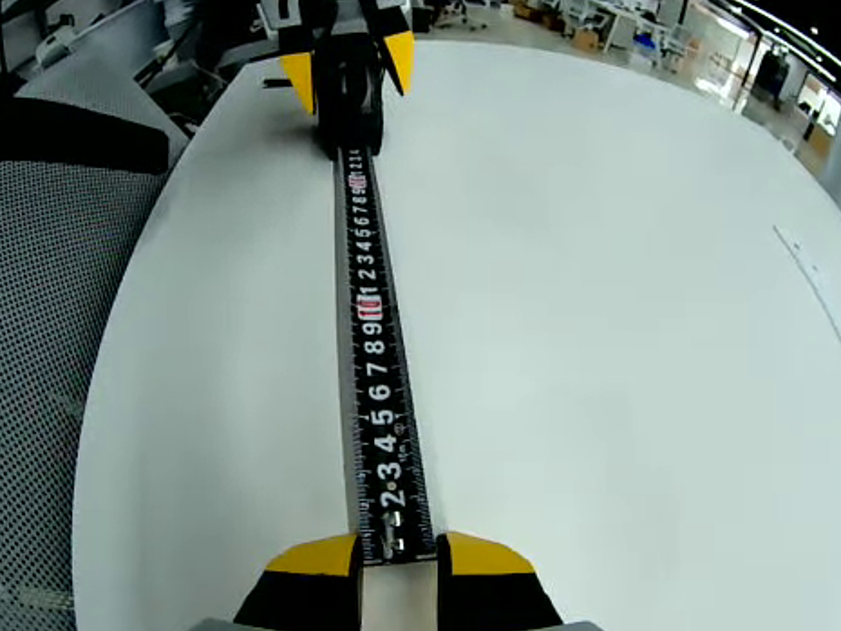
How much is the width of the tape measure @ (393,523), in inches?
~1.0 in
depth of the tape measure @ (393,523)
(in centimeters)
~11.9 cm
